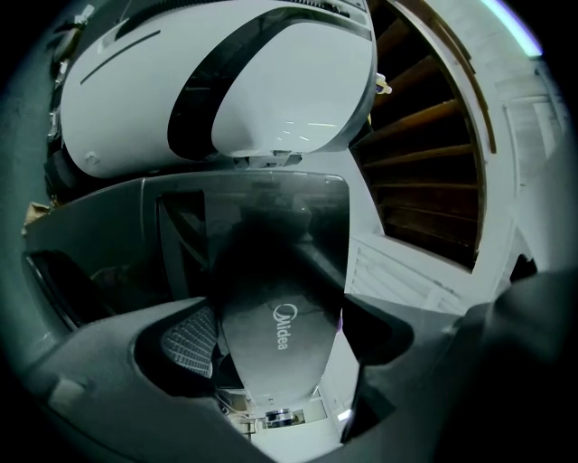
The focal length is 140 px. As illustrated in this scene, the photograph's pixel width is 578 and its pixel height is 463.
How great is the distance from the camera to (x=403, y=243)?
142.6 cm

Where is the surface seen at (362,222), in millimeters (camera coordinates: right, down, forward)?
(1051, -109, 1751)

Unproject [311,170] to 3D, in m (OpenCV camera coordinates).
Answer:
(0.271, -0.664, 1.440)

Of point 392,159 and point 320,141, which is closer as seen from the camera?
point 320,141

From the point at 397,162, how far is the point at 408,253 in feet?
3.431

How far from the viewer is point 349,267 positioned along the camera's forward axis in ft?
9.014

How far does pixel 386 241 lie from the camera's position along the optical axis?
1.641m

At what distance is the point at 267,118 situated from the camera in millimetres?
226

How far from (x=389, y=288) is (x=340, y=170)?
1971mm

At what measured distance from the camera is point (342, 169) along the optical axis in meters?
1.491

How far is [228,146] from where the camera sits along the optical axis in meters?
0.289

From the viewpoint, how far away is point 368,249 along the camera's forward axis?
80.78 inches

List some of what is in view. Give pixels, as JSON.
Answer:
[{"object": "Midea logo", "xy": [280, 325]}, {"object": "wooden staircase", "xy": [424, 136]}]

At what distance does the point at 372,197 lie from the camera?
1.618 meters

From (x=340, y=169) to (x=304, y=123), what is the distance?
1459 millimetres

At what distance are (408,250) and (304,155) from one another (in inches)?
64.85

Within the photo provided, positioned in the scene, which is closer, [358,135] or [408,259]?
[358,135]

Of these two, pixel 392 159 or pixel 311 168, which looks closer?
pixel 392 159
